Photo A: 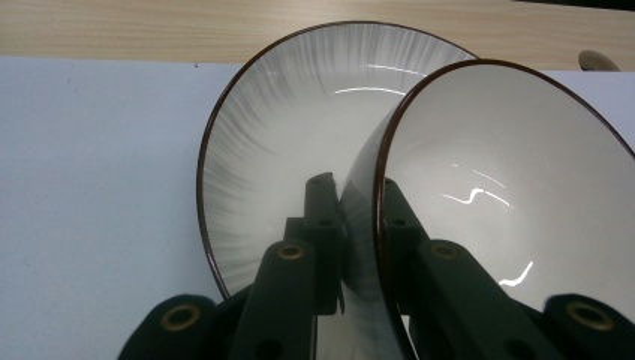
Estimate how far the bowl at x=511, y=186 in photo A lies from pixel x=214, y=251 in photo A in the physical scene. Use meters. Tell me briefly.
0.135 m
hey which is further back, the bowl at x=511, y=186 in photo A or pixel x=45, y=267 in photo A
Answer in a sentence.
The bowl at x=511, y=186 in photo A is deeper.
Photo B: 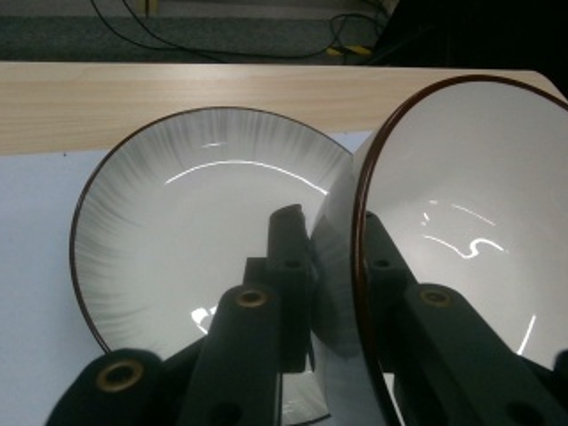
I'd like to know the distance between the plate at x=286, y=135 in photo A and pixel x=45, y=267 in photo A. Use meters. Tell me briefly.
~0.104 m
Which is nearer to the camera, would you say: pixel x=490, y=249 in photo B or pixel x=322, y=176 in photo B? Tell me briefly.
Pixel x=490, y=249 in photo B.
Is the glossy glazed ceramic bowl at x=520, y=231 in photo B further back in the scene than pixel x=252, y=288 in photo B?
yes
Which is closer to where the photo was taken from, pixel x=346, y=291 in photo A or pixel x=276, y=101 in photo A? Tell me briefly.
Pixel x=346, y=291 in photo A, by the look of it.
